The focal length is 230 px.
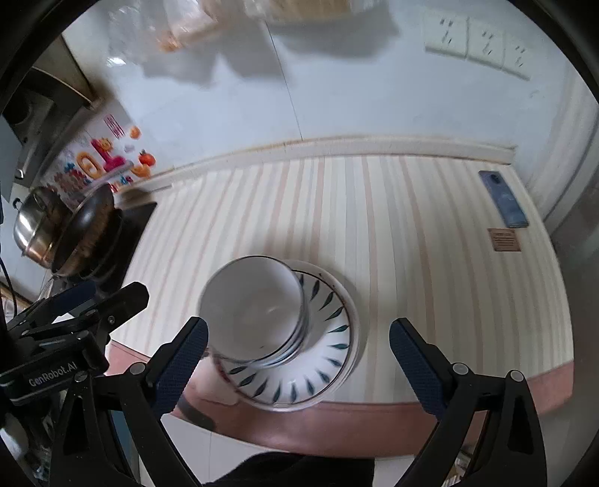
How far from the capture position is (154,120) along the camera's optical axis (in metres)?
0.408

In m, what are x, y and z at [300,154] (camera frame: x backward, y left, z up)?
(-0.486, -0.004, 0.221)

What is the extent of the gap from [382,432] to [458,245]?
0.305m

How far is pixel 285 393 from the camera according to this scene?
0.250 m

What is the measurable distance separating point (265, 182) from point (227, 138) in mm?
147

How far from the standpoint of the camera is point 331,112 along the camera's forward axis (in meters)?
0.396

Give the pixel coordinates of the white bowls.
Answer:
(254, 311)

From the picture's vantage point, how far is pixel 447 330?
0.262 m

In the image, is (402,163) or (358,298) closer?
(358,298)

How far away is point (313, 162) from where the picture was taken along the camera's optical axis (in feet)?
1.588

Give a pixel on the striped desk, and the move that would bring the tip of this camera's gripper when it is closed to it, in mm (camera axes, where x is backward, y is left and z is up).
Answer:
[411, 232], offset (-219, -185, 70)

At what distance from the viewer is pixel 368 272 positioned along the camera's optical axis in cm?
33.4

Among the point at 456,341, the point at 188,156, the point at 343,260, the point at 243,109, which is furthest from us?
the point at 188,156

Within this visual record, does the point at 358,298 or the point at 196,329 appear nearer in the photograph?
the point at 196,329

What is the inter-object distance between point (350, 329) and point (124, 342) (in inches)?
18.10

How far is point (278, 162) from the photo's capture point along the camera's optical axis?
20.04 inches

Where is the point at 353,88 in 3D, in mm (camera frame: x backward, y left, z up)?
(-342, -102, 306)

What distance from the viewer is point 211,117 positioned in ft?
1.372

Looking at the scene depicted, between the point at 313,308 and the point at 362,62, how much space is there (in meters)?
0.414
